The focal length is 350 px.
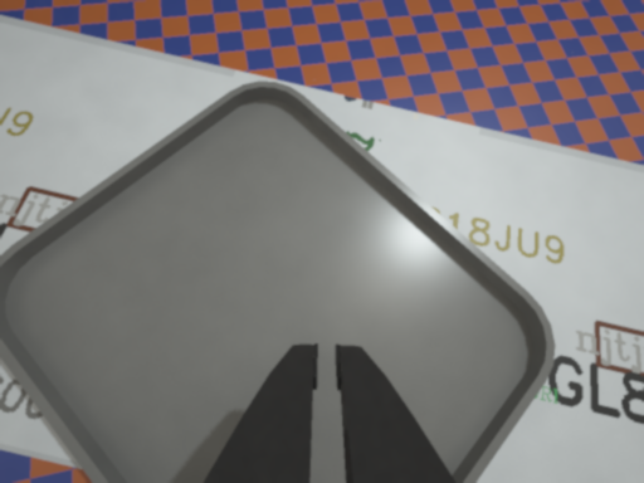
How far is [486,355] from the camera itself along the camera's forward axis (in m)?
0.177

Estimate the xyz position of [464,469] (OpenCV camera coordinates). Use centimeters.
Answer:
(6.4, 10.3, 15.5)

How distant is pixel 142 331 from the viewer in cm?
17.0

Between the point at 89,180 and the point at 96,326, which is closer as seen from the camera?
the point at 96,326

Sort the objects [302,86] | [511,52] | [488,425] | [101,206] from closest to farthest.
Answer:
1. [488,425]
2. [101,206]
3. [302,86]
4. [511,52]

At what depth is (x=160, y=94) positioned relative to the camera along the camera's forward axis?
0.710ft

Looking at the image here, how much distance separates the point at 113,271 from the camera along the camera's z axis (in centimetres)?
17.8

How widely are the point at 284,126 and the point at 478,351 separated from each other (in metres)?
0.167

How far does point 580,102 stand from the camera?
238 millimetres

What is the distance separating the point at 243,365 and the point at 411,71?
0.214 m

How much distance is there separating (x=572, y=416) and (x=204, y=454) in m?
0.180

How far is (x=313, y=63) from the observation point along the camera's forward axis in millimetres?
233

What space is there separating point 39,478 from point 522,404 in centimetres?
21.9

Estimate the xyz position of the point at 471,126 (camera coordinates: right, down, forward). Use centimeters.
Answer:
(9.7, -7.5, 22.5)

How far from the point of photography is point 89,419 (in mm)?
157

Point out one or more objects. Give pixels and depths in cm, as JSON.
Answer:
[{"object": "tray", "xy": [249, 278], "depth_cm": 18.1}]

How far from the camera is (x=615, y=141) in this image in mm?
229
